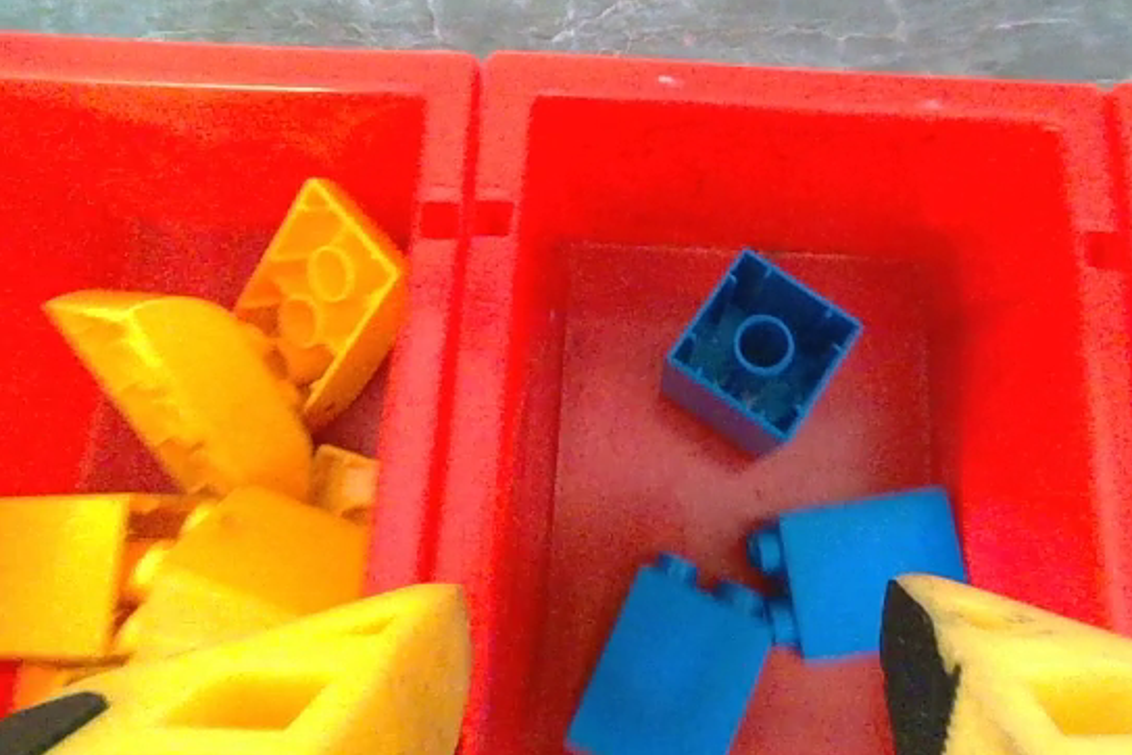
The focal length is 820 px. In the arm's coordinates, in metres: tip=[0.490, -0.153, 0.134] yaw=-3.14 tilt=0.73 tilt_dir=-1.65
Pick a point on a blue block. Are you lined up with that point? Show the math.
Blue block: at (670, 691)
Where the gripper would land if lowered straight down: (640, 591)
Error right in the image ~ 0.006 m
Error up in the image ~ -0.019 m
Image right, in the arm's axes = (cos(yaw), sin(yaw)) = (cos(-3.14), sin(-3.14)) = (-1.000, -0.002)
Image up, in the arm's axes = (-sin(yaw), cos(yaw)) = (0.002, -1.000)
Move = error right * image right + error up * image up = 0.006 * (-1.000, -0.002) + (-0.019) * (0.002, -1.000) = (-0.006, 0.019) m
Target = tip + move = (0.490, -0.153) + (-0.006, 0.019) = (0.484, -0.134) m
Distance to move = sqrt((-0.006)**2 + 0.019**2) = 0.01992 m
Lined up (within 0.02 m)? 0.01992 < 0.02, so yes
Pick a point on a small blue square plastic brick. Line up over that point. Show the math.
Small blue square plastic brick: at (832, 555)
Where the gripper would land if lowered straight down: (640, 591)
Error right in the image ~ 0.041 m
Error up in the image ~ 0.007 m
Image right, in the arm's axes = (cos(yaw), sin(yaw)) = (cos(-3.14), sin(-3.14)) = (-1.000, -0.002)
Image up, in the arm's axes = (-sin(yaw), cos(yaw)) = (0.002, -1.000)
Move = error right * image right + error up * image up = 0.041 * (-1.000, -0.002) + 0.007 * (0.002, -1.000) = (-0.041, -0.007) m
Target = tip + move = (0.490, -0.153) + (-0.041, -0.007) = (0.449, -0.160) m
Distance to move = sqrt((-0.041)**2 + (-0.007)**2) = 0.042 m
Lined up before moving (within 0.02 m)? 0.042 >= 0.02, so no
